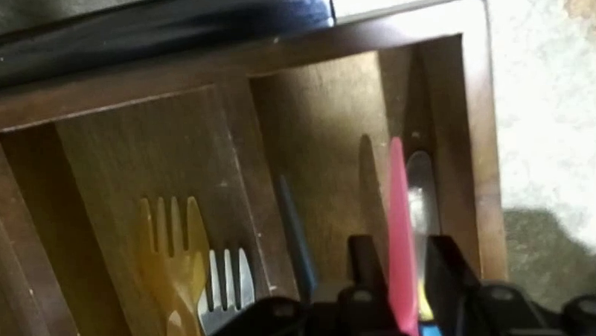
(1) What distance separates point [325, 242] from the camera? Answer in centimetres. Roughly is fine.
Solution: Looks like 21 cm.
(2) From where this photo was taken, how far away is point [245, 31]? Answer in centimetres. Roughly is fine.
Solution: About 19 cm from the camera.
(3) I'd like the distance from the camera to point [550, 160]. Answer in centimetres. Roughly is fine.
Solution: Somewhere near 94 cm.
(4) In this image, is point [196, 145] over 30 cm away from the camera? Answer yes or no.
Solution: no
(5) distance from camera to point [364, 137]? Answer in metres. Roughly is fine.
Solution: Around 0.20 m.
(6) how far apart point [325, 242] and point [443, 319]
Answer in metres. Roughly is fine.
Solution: 0.07 m or so.
